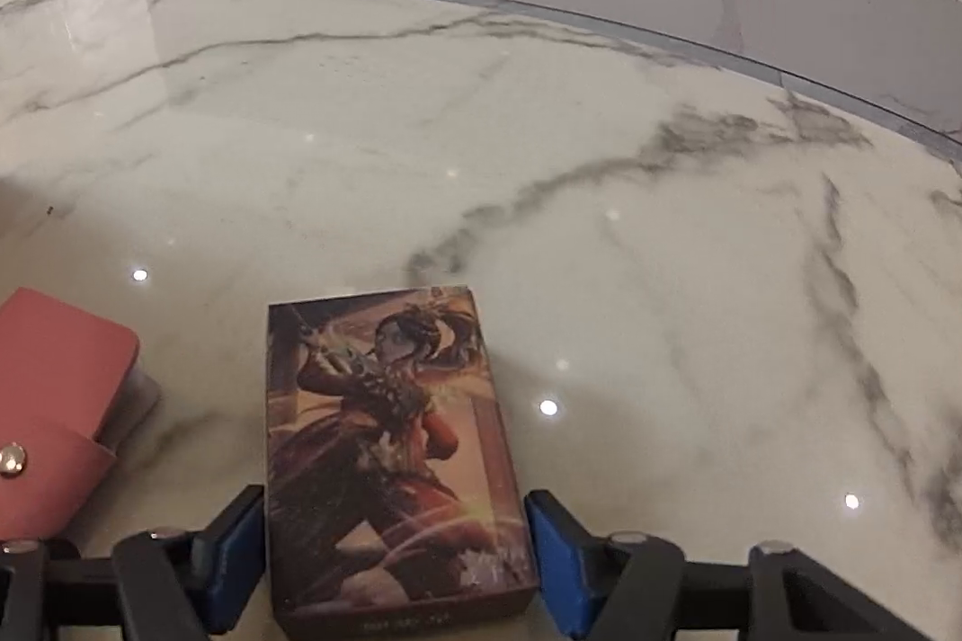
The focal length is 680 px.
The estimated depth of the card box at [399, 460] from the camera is 13.3 cm.
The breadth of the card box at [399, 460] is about 4.9 cm.
